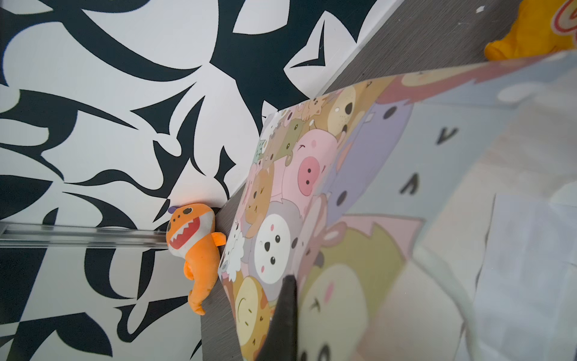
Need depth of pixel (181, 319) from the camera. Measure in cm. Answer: The camera is 51.8 cm from pixel (181, 319).
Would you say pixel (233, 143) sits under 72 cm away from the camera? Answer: Yes
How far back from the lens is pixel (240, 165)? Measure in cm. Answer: Around 49.5 cm.
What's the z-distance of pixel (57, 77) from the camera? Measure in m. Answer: Pixel (57, 77) sits about 0.273 m away.
